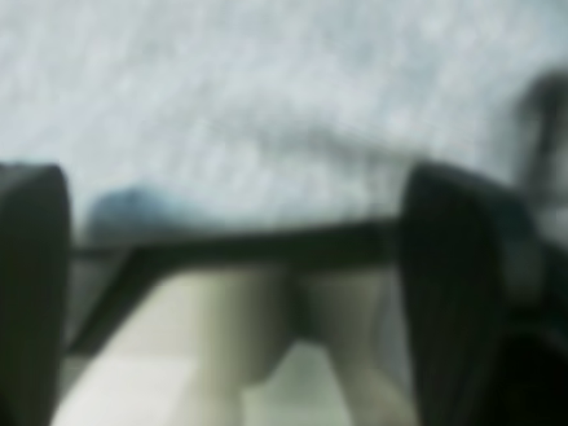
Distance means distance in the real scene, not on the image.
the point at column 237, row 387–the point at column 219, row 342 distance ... 12 millimeters
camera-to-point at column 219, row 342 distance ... 170 millimeters
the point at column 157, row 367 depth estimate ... 172 millimeters
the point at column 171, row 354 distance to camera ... 171 millimeters
